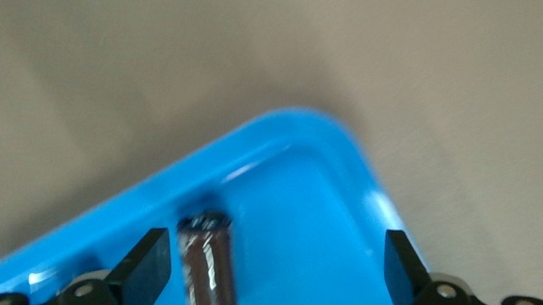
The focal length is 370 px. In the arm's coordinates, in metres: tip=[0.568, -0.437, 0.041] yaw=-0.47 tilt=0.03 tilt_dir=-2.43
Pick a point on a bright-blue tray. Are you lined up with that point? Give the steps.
Bright-blue tray: pixel (309, 208)
Spot straight below the gripper: (283, 210)
Gap right in the image ~ 0.015 m
Gap up in the image ~ 0.001 m
Image right, in the arm's axes = (cos(yaw), sin(yaw)) = (cos(-0.47), sin(-0.47)) = (0.892, -0.453)
Image up, in the arm's axes = (-sin(yaw), cos(yaw)) = (0.453, 0.892)
Move = gap right * image right + gap up * image up = 0.015 * (0.892, -0.453) + 0.001 * (0.453, 0.892) = (0.014, -0.006) m
New position = tip + move = (0.568, -0.437) + (0.014, -0.006) = (0.582, -0.443) m
Length of the move = sqrt(0.014**2 + (-0.006)**2) = 0.015 m
Lined up (within 0.02 m)? 0.015 < 0.02, so yes
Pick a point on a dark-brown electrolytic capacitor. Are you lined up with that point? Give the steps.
Dark-brown electrolytic capacitor: pixel (204, 233)
Spot straight below the gripper: (283, 210)
Gap right in the image ~ -0.040 m
Gap up in the image ~ -0.003 m
Image right, in the arm's axes = (cos(yaw), sin(yaw)) = (cos(-0.47), sin(-0.47)) = (0.892, -0.453)
Image up, in the arm's axes = (-sin(yaw), cos(yaw)) = (0.453, 0.892)
Move = gap right * image right + gap up * image up = -0.040 * (0.892, -0.453) + (-0.003) * (0.453, 0.892) = (-0.037, 0.015) m
New position = tip + move = (0.568, -0.437) + (-0.037, 0.015) = (0.531, -0.422) m
Length of the move = sqrt((-0.037)**2 + 0.015**2) = 0.040 m
Lined up (within 0.02 m)? 0.040 >= 0.02, so no
